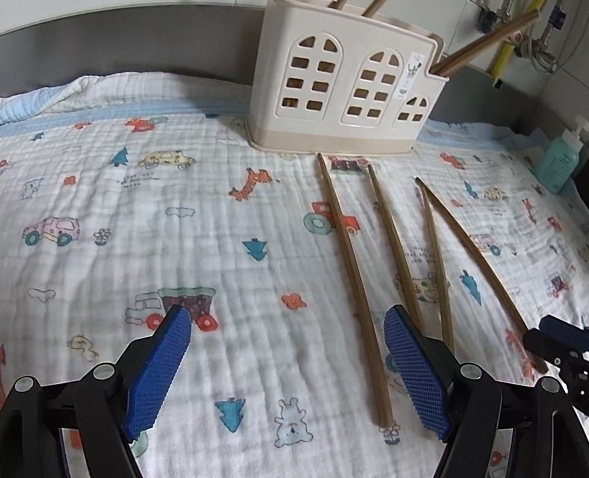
Seen from the camera, the holder at pixel (344, 96) lies at a depth of 24.7 centimetres.
The camera sees point (464, 89) at a depth of 41.2 centimetres.
The camera is separated from point (305, 286) by 19.4 centimetres.
The depth of point (432, 63) is 25.4 centimetres.
The camera's distance to point (246, 205) comes out to 22.6 centimetres.
The estimated depth of point (206, 282) from the camera is 18.0 centimetres.
Relative to the camera, point (126, 45) sits at a depth of 26.0 centimetres.
